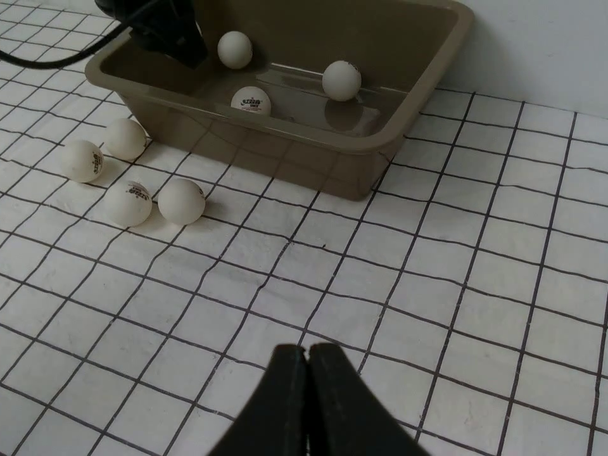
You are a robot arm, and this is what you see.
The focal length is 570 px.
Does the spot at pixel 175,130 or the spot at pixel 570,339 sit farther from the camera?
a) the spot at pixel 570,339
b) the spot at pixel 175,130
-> b
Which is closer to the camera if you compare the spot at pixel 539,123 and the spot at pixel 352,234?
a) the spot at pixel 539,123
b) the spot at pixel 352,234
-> b
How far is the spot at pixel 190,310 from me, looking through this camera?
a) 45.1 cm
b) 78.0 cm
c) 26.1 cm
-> a
